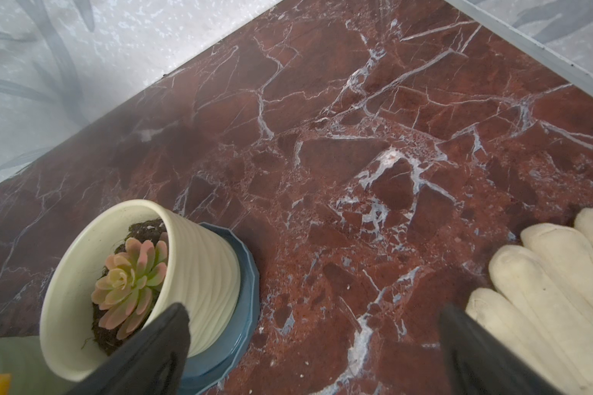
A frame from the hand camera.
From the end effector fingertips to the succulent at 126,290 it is 0.150m.
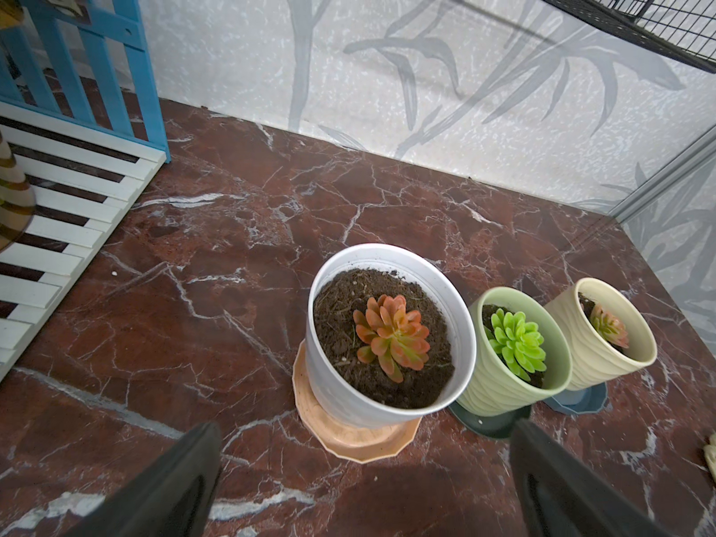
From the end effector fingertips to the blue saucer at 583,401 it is 0.421m.
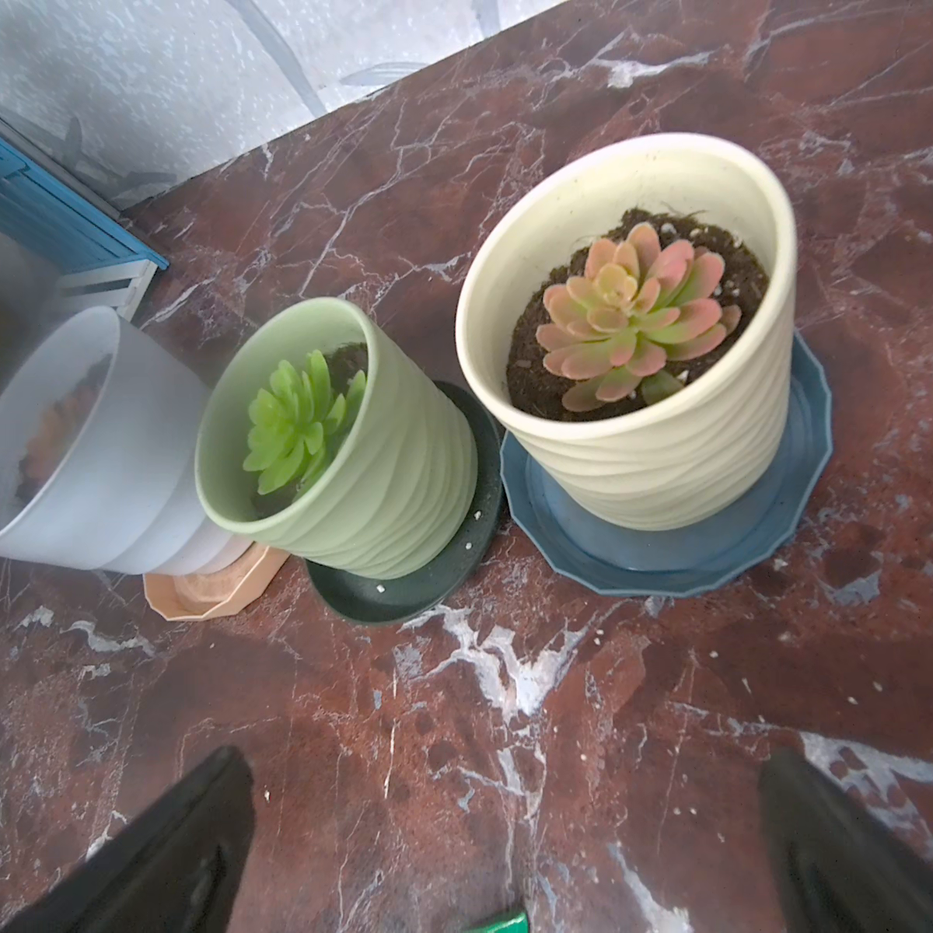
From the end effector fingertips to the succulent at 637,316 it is 0.126m.
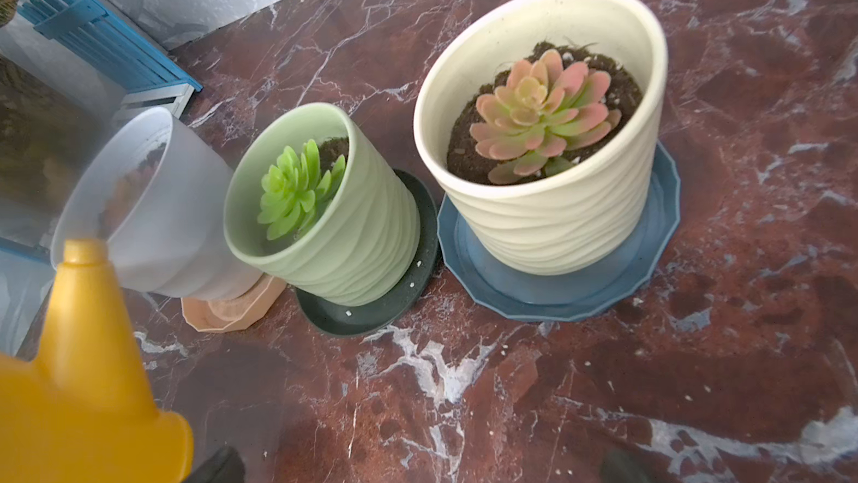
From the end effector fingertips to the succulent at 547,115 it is 0.140m.
